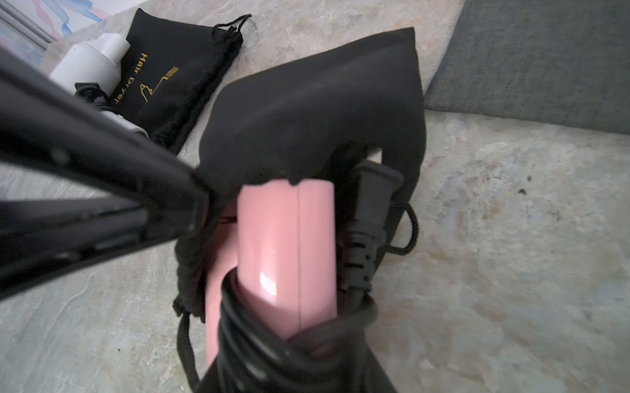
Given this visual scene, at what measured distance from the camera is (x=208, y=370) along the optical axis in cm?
6.5

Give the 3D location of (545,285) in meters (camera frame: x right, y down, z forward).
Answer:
(0.161, 0.059, 0.181)

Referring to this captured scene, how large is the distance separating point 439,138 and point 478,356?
16.5 centimetres

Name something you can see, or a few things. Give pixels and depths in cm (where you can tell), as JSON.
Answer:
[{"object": "black pouch", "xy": [311, 116]}, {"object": "pink hair dryer", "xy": [286, 245], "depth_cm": 6.8}]

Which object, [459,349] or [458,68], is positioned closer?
[459,349]

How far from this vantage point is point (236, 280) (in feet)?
0.239

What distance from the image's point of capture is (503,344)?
175 mm

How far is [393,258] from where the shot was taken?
0.210m

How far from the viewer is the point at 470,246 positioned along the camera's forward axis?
0.655 ft

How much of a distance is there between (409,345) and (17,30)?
98.6 cm

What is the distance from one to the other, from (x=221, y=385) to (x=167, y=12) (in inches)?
24.14

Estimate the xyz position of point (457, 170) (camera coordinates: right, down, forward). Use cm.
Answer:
(12.3, -2.1, 22.0)

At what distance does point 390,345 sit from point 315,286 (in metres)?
0.159

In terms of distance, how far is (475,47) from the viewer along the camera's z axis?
23.2cm

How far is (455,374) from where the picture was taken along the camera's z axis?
0.576ft

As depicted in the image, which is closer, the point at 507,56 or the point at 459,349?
the point at 459,349

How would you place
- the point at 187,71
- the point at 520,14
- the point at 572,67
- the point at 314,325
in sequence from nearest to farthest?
the point at 314,325, the point at 572,67, the point at 520,14, the point at 187,71

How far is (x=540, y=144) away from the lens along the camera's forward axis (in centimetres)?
20.9
